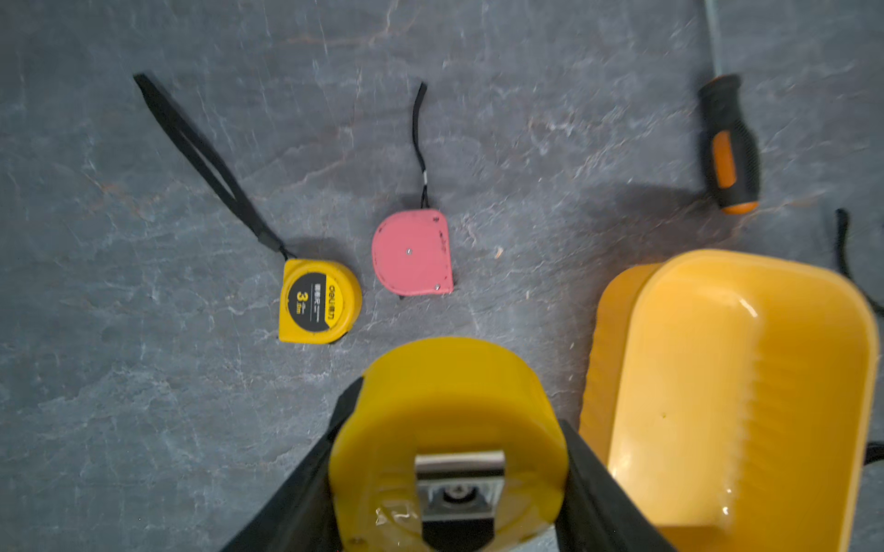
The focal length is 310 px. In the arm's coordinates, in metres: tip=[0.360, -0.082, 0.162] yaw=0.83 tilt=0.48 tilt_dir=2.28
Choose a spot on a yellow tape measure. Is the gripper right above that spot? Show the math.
Yellow tape measure: pixel (444, 383)
Where the gripper would land: (447, 442)
Error right in the image ≈ -0.002 m
Error up in the image ≈ 0.026 m
Image right, in the arm's axes = (cos(yaw), sin(yaw)) = (cos(0.83), sin(0.83)) = (0.675, 0.738)
Image up, in the arm's axes = (-sin(yaw), cos(yaw)) = (-0.738, 0.675)
Move = error right * image right + error up * image up = -0.002 * (0.675, 0.738) + 0.026 * (-0.738, 0.675) = (-0.021, 0.016) m
New position = tip + move = (0.360, -0.082) + (-0.021, 0.016) = (0.339, -0.066) m
Distance to move = sqrt((-0.021)^2 + 0.016^2) = 0.026 m
Lined up (within 0.02 m)? 0.026 >= 0.02, so no
